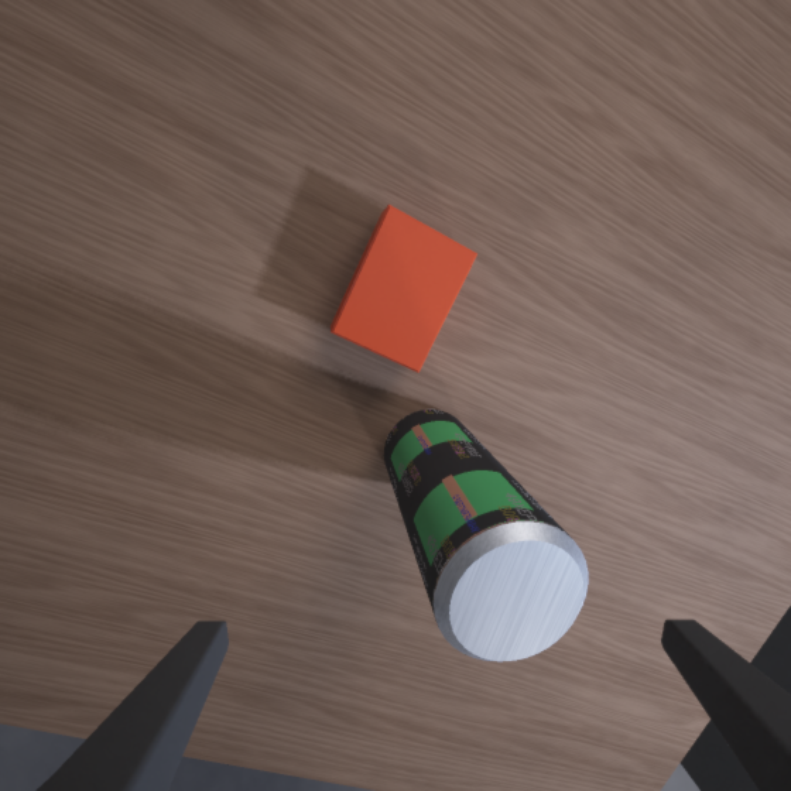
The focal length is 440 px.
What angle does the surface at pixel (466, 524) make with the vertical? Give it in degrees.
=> ~0°
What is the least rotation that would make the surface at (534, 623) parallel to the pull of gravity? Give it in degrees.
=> ~90°
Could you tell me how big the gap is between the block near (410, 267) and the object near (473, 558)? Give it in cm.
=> ~3 centimetres
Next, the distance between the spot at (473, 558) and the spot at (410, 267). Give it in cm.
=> ~14 centimetres
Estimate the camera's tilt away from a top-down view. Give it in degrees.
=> ~17°
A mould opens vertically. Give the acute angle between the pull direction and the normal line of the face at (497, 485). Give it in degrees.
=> ~90°
